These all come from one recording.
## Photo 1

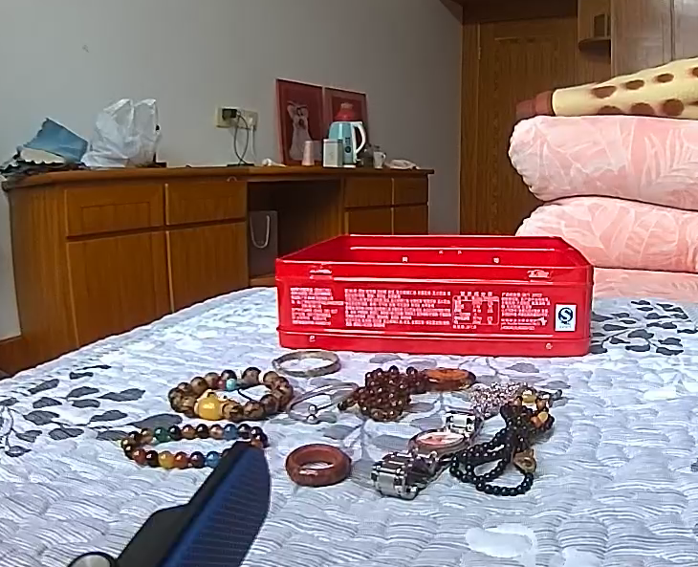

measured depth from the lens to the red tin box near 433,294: 43 centimeters
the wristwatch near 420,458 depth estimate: 26 centimeters
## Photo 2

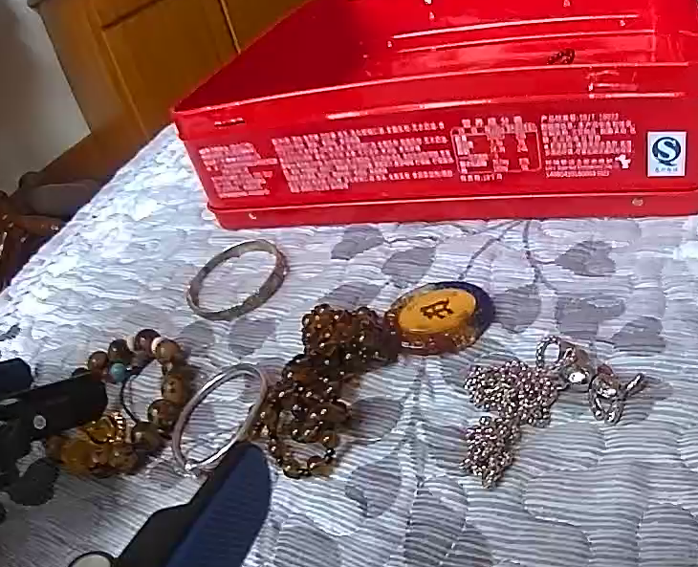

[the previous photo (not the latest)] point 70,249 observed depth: 161 centimeters
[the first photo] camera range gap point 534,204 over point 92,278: 249 centimeters
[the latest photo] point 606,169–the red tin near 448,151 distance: 6 centimeters
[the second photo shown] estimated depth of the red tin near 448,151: 23 centimeters
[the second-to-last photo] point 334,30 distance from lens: 317 centimeters
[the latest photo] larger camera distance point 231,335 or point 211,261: Point 211,261
